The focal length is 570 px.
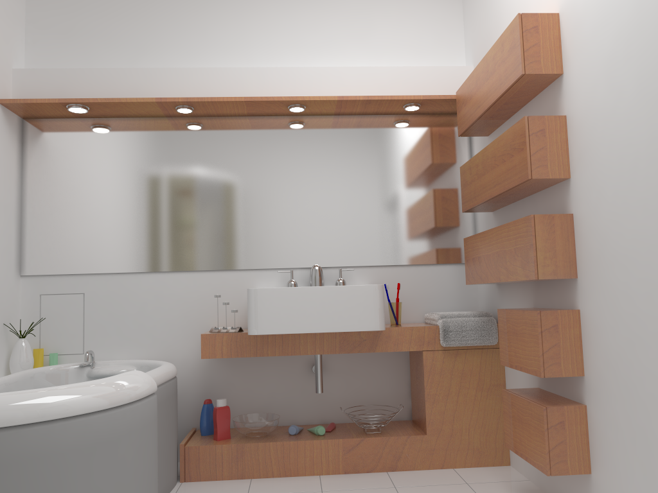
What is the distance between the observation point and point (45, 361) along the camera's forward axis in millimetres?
3110

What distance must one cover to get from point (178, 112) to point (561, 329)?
7.33 ft

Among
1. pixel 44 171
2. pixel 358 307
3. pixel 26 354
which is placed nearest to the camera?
pixel 358 307

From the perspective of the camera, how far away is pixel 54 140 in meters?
3.21

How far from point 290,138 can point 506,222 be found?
1.30 metres

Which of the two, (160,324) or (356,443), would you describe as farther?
(160,324)

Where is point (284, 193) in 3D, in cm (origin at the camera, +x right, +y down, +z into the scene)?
(-26, -30, 326)

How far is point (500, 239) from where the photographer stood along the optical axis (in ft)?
8.08

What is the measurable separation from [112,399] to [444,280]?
2126mm

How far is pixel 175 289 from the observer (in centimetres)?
319

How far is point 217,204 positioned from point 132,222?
48 cm

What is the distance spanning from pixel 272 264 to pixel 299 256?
0.52ft

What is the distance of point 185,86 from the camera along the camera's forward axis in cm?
315

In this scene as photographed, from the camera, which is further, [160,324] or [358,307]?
[160,324]

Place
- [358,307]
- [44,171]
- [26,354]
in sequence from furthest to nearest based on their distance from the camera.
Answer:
[44,171] → [26,354] → [358,307]

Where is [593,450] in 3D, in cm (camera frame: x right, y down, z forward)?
(95, 73, 205)

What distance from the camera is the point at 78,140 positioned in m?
3.22

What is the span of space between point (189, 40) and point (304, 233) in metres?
1.32

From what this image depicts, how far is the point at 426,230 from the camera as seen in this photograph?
130 inches

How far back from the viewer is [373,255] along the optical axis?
326 cm

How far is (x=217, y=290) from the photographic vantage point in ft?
10.5

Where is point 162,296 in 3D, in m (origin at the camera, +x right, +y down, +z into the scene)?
(-0.93, 0.28, 3.18)

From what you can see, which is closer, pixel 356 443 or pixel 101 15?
pixel 356 443
